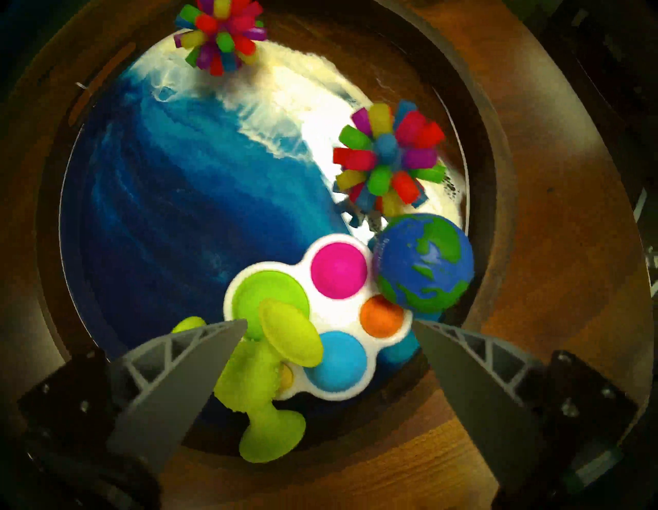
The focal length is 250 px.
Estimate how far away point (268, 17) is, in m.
0.21
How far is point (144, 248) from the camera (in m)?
0.20
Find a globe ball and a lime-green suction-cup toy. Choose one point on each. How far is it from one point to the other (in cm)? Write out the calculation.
Globe ball: pixel (425, 262), depth ≈ 13.3 cm
Lime-green suction-cup toy: pixel (263, 373), depth ≈ 14.6 cm
Gap in the image plane ≈ 11.4 cm
Depth gap = 14.6 - 13.3 = 1.3 cm
Total distance = √(gap in the image plane² + depth gap²) = √(11.4² + 1.3²) = 11.5 cm
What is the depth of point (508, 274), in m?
0.21
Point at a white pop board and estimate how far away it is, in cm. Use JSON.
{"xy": [339, 270], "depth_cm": 18.7}
